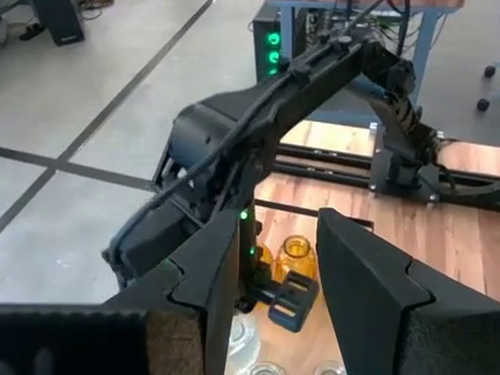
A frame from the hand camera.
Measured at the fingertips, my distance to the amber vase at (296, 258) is 42.7 cm.
